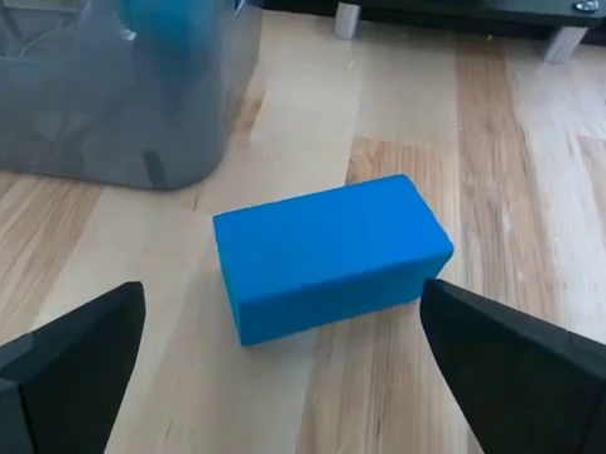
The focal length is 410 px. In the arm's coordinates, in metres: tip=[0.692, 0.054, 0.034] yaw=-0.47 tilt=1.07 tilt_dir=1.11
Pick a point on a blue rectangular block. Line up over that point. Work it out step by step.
Blue rectangular block: at (328, 252)
Spot straight below the gripper: (286, 298)
Error right in the picture ≈ 0.012 m
Error up in the picture ≈ 0.008 m
Picture right, in the arm's axes = (cos(yaw), sin(yaw)) = (cos(-0.47), sin(-0.47)) = (0.892, -0.453)
Picture up, in the arm's axes = (-sin(yaw), cos(yaw)) = (0.453, 0.892)
Move = error right × picture right + error up × picture up = 0.012 × (0.892, -0.453) + 0.008 × (0.453, 0.892) = (0.014, 0.002) m
New position = tip + move = (0.692, 0.054) + (0.014, 0.002) = (0.706, 0.056) m
Length of the move = √(0.014² + 0.002²) = 0.014 m
Lined up already (within 0.02 m)? 0.014 < 0.02, so yes
